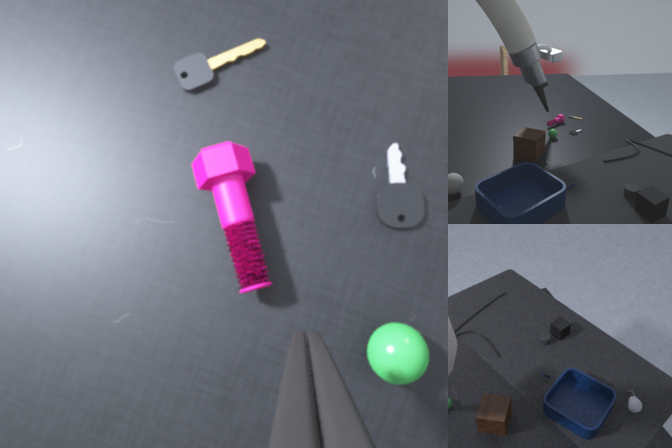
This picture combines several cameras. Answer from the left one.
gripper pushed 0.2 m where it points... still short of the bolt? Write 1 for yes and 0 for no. 0
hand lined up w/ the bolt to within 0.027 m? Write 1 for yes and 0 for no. 0
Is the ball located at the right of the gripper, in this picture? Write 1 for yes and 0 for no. 1
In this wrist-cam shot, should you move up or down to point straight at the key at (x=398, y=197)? up
